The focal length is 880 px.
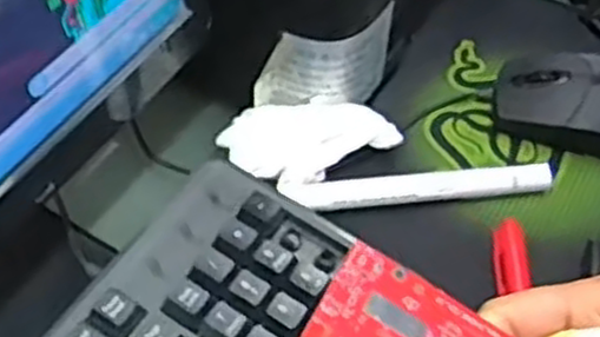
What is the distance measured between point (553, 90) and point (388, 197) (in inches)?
4.54

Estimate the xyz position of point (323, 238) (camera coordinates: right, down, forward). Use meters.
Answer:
(0.011, 0.033, 0.416)

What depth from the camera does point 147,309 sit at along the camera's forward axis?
37.7 cm

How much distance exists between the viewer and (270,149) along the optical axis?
465 mm

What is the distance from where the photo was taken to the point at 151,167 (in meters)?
0.468

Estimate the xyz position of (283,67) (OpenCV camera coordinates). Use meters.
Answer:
(-0.008, -0.052, 0.450)

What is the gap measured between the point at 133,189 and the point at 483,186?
0.595ft

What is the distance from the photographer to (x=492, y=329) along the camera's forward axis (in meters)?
0.308

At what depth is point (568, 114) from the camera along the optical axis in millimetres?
473

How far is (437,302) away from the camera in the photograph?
0.307 meters

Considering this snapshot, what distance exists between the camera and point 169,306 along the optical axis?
0.377m

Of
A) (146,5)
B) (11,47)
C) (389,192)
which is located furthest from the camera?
(11,47)

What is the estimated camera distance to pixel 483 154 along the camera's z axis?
484 millimetres

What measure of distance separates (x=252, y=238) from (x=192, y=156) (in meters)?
0.094

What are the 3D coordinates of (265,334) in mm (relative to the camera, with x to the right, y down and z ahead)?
(-14, 69, 373)

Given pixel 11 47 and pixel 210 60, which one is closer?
pixel 210 60

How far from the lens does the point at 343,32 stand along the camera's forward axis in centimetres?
43.2

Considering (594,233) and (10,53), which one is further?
(10,53)

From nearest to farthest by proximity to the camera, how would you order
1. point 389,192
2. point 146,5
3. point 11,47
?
point 146,5 < point 389,192 < point 11,47

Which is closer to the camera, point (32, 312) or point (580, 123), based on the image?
point (32, 312)

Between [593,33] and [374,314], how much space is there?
1.064 feet

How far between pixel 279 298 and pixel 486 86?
20.1 cm

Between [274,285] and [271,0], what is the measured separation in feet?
0.445
